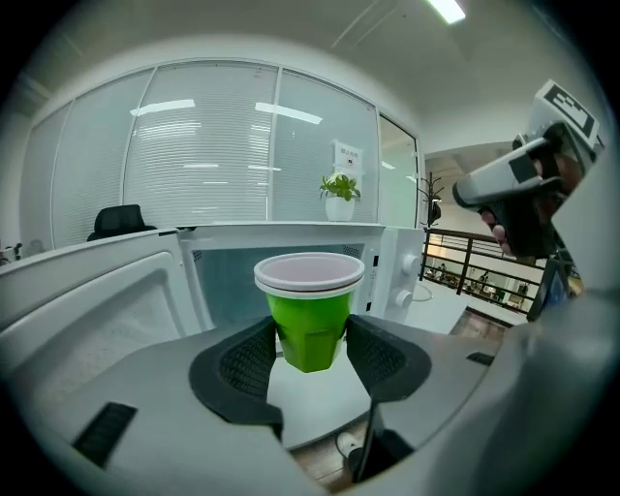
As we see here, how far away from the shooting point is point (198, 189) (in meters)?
1.976

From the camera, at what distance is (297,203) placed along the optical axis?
2710 mm

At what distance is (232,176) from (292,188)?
3.476 feet

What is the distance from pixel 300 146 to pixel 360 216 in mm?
2026

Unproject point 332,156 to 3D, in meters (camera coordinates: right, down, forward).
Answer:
(0.436, -1.796, 2.772)

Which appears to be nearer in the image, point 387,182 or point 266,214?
point 266,214

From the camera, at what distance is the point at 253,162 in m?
2.238

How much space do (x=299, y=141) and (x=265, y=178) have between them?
3.236 feet

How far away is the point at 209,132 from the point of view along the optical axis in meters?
1.816

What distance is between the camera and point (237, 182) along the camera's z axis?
221.6 cm

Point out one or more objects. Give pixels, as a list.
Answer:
- white microwave (393, 267)
- green cup (311, 329)

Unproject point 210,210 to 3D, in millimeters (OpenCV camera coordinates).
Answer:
(-1689, -533, 2133)

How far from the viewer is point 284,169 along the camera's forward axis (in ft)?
8.098

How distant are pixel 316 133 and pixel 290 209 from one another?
166.6 cm

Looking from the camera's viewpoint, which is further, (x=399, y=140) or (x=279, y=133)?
(x=399, y=140)

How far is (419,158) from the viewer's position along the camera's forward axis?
12.915ft

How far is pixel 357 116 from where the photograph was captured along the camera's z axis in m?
2.796
